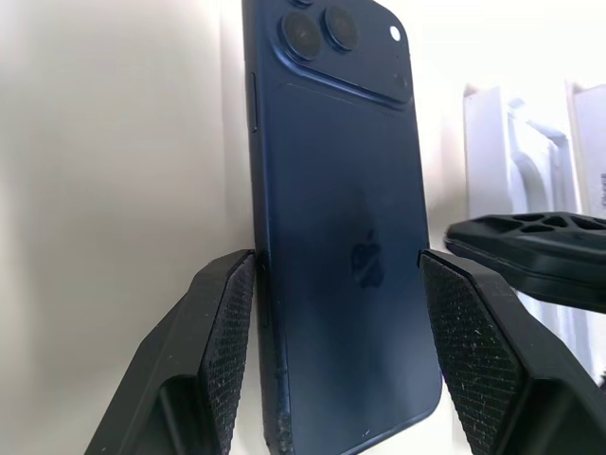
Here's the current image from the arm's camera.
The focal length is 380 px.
> What's the z-distance of the surface at [247, 27] from the camera? Give it in cm.
11.1 cm or so.
> What's the z-distance of the surface at [478, 189] from the camera? Give it in cm.
19.9 cm or so.
> What's the z-distance of the surface at [17, 212] from the camera? Give it in cm.
7.9 cm or so.
